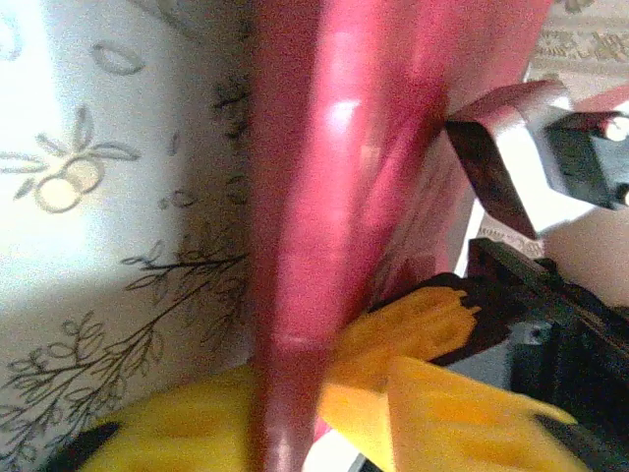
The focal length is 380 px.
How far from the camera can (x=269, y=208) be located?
0.08 m

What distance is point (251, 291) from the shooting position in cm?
9.3

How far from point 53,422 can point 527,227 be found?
0.411 feet

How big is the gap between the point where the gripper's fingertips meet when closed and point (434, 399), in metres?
0.03

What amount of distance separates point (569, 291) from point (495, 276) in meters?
0.03

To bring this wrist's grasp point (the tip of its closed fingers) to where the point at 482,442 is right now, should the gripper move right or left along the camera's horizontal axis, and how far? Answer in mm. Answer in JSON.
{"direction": "right", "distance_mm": 24}

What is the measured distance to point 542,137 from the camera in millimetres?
103

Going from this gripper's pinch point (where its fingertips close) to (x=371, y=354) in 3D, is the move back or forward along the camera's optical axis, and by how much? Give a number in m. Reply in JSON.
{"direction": "forward", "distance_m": 0.034}

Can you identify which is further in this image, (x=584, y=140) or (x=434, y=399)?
(x=584, y=140)

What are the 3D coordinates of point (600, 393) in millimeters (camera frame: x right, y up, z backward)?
(84, -47, -113)

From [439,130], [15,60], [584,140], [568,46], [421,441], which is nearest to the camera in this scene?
[15,60]

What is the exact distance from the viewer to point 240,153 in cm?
7.5

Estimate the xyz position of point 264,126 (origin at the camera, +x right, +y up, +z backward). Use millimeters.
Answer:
(-10, 21, -71)

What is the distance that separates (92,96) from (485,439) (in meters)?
0.07

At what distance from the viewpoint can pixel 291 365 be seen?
85mm

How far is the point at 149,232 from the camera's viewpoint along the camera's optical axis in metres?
0.06

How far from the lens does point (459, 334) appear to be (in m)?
0.12

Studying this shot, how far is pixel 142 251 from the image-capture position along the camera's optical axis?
62mm

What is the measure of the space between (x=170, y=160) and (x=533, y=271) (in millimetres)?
139

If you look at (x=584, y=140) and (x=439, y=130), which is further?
(x=439, y=130)

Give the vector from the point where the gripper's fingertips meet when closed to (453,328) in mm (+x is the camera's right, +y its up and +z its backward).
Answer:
(42, 4, -30)

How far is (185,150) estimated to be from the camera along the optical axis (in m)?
0.06

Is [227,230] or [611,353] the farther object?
[611,353]

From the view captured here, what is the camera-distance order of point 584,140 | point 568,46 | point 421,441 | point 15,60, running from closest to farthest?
point 15,60, point 421,441, point 584,140, point 568,46

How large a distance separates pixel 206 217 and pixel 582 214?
0.10m

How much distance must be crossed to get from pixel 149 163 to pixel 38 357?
0.103ft

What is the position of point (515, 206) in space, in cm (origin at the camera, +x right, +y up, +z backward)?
(6.1, 0.9, -11.7)
